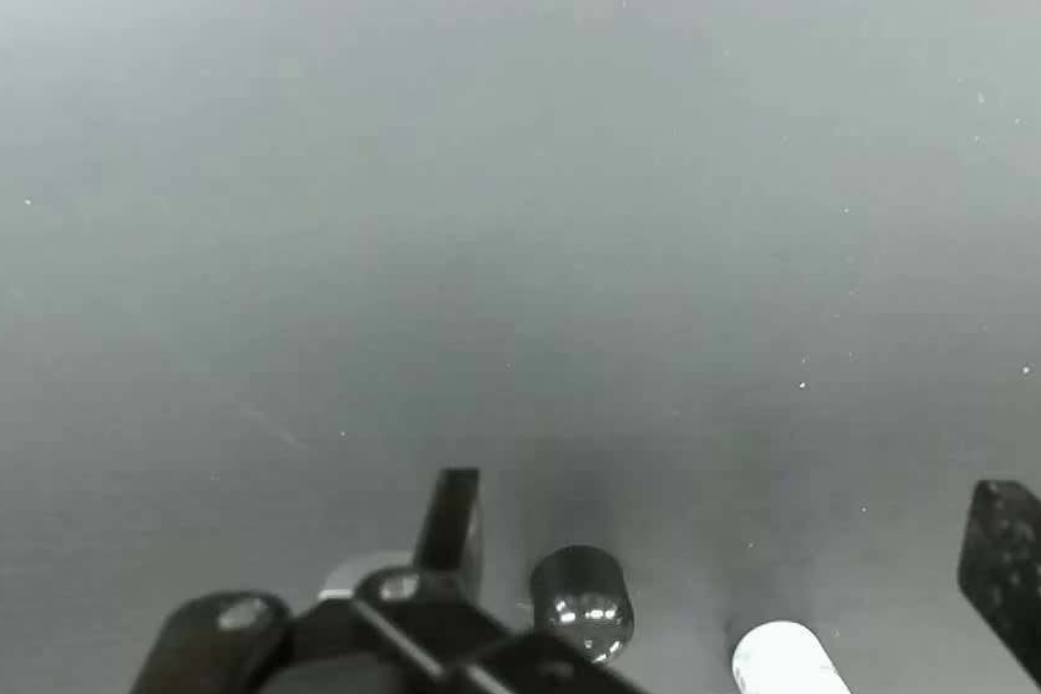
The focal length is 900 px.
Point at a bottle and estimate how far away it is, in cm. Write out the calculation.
Pixel: (787, 662)
Endpoints: (731, 657), (834, 666)
Apparent size = sqrt((834 - 731)**2 + (666 - 657)**2) = 103 px
Actual size ~ 5.7 cm
Distance from the camera = focal length * actual size / apparent size = 900 * 5.7 / 103 = 49.8 cm
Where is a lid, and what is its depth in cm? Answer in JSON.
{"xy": [581, 604], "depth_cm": 45.8}
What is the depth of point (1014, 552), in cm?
14.2
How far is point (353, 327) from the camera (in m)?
0.44
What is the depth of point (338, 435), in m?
0.46
